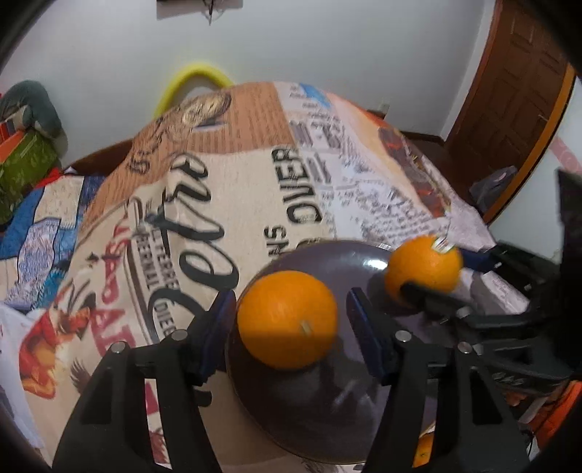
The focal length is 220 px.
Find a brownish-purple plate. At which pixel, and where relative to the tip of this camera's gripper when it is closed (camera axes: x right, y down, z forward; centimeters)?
[312,411], offset (1.5, 8.8, -1.1)

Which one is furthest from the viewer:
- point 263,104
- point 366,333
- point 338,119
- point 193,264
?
point 338,119

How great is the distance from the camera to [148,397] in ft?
0.346

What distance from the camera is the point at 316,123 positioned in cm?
35.0

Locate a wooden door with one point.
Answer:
[509, 108]

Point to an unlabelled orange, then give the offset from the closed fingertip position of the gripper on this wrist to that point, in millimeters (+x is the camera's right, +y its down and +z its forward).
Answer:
[287,320], offset (-2, 12, -15)

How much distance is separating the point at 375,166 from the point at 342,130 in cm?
9.7

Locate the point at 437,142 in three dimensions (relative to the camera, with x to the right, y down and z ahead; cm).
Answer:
(146.1, -93.4, 176.2)

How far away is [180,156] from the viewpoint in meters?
0.253

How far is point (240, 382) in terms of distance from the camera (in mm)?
126

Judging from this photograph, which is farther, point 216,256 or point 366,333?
point 216,256

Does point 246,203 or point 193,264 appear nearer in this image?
point 193,264

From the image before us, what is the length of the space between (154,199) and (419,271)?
26.6 cm

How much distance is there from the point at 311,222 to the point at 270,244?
0.052m

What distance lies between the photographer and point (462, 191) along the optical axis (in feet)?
4.349

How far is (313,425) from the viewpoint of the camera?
4.29 inches

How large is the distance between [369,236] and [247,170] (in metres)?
0.166

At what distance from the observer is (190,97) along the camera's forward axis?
93.1 centimetres

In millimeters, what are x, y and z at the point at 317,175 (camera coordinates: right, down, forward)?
(34, -80, 290)

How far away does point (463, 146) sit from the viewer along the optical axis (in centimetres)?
146.9
